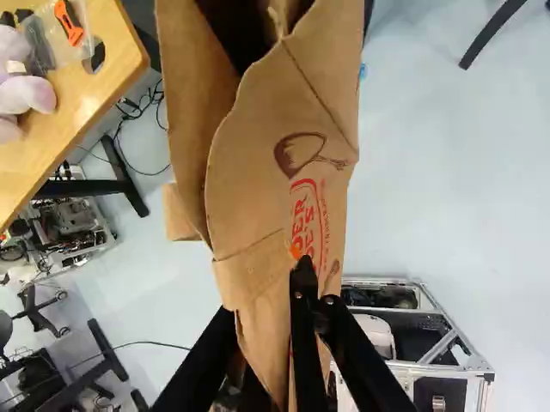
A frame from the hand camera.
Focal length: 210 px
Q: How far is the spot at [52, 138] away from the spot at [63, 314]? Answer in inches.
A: approximately 88.7 inches
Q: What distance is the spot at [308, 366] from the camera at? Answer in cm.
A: approximately 8.9 centimetres
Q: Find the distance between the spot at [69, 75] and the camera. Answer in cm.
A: approximately 45.7 centimetres
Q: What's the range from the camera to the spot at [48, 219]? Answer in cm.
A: approximately 115.4 centimetres
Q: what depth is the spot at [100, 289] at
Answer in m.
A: approximately 1.620 metres
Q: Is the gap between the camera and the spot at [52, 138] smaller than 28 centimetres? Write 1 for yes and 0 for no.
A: 0
